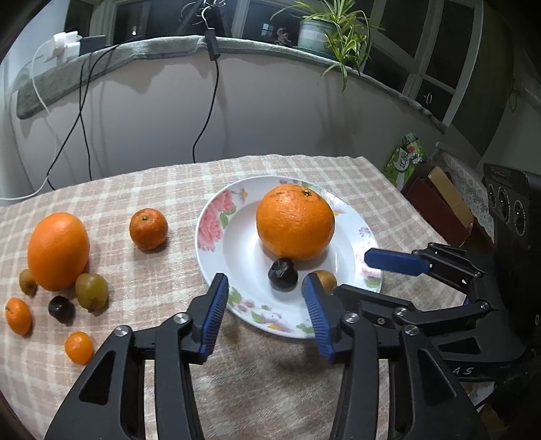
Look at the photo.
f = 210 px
Suppose the dark round fruit at [282, 274] gets the label 'larger item' and the orange at [293, 217] gets 'smaller item'. Is that labeling mistaken? Answer: yes
Shooting from very close at one fixed distance, which of the dark round fruit at [282, 274] or the orange at [293, 217] would need fewer photos stitched together to cover all of it? Answer: the dark round fruit
